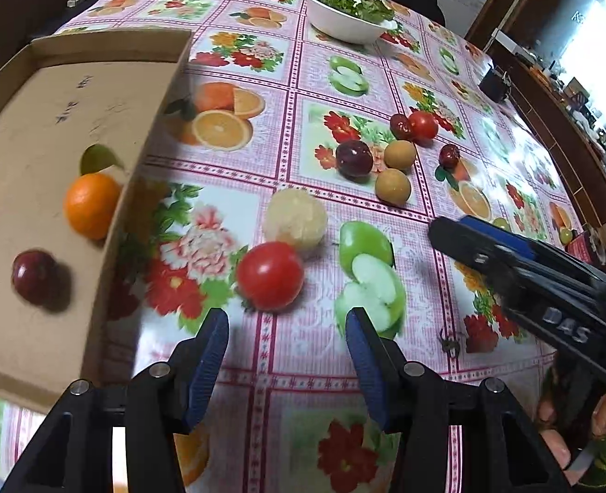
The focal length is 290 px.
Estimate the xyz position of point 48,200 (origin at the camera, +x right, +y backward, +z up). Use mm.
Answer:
(-157, -123, 27)

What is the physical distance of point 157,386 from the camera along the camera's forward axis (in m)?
0.066

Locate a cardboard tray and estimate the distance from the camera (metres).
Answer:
[123, 195], 0.111 metres

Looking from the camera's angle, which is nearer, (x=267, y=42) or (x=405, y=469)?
(x=405, y=469)

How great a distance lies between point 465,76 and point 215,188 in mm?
573

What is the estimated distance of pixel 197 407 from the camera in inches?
2.76

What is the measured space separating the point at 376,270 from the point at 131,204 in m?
0.156

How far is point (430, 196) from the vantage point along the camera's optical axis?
0.747 ft

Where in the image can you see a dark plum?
(33, 276)

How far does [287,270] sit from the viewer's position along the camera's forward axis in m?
0.131

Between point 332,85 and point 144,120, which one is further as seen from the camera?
point 332,85

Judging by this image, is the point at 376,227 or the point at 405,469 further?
the point at 376,227

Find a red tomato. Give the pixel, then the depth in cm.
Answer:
[270, 275], 12.7 cm

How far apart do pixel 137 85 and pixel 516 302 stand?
29.2 cm

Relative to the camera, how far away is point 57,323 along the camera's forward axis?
0.330 ft

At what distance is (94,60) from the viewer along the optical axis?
0.188 meters

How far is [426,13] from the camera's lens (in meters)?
1.040

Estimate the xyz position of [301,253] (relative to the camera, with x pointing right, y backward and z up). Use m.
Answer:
(-0.001, -0.149, -0.004)

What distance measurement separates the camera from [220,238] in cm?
15.7

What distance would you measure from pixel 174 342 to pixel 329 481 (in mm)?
106
